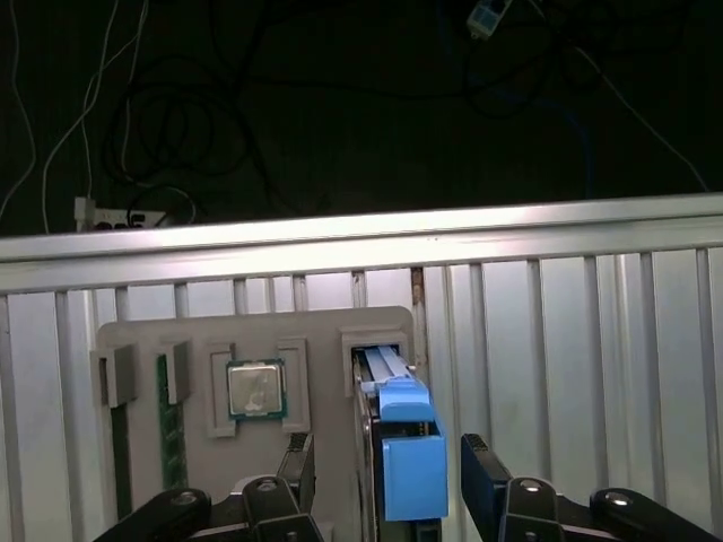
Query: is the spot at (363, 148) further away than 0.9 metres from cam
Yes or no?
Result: yes
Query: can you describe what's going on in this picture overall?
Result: a black two-jawed gripper is reaching over a grey holder sitting on a ridged metal surface, with computer-type parts slotted into it. beyond the metal edge it's dark, with loose cables lying around.
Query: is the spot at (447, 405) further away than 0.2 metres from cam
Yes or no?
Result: yes
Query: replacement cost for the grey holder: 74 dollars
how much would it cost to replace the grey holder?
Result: replacing it would cost 74 dollars.
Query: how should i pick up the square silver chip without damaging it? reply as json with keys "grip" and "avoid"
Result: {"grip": "hold it gently by opposite edges and lift it straight up", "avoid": "touching the contacts underneath or squeezing hard"}
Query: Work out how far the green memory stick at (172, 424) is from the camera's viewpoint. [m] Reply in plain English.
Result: In camera coordinates, the green memory stick at (172, 424) has a depth of 0.275 metres.
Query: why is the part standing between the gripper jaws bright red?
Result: it isn't red, the part between the jaws is bright blue.
